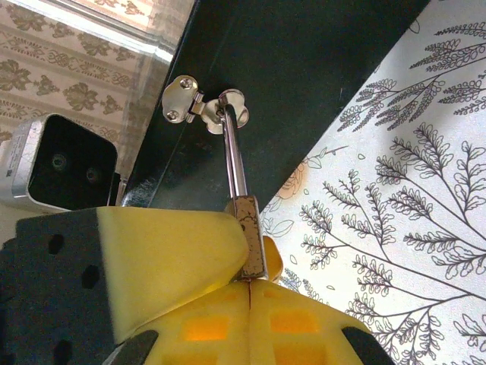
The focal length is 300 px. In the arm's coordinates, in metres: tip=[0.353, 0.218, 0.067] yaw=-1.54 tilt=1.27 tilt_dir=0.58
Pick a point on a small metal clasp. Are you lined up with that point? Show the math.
Small metal clasp: at (190, 99)
Where the gripper would land if lowered vertically: (248, 295)
Gap right in the picture ≈ -0.004 m
Gap up in the picture ≈ 0.077 m
Picture right, in the arm's axes = (cos(yaw), sin(yaw)) = (cos(-1.54), sin(-1.54)) = (0.031, -1.000)
Picture up, in the arm's axes = (-sin(yaw), cos(yaw)) = (1.000, 0.031)
Move = gap right · picture right + gap up · picture up = -0.004 · (0.031, -1.000) + 0.077 · (1.000, 0.031) = (0.077, 0.006) m
New position = tip + move = (0.353, 0.218) + (0.077, 0.006) = (0.430, 0.224) m
Length of the move = √(0.077² + 0.006²) = 0.077 m
Lined up (within 0.02 m)? 0.077 ≥ 0.02, so no
